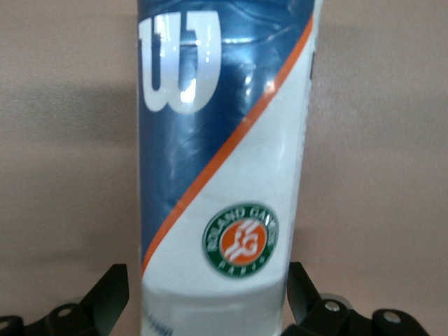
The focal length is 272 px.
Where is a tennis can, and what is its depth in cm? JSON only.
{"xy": [224, 175], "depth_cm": 9.5}
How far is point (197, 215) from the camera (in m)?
0.098
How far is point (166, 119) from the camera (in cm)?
9.4
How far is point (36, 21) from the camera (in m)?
0.143
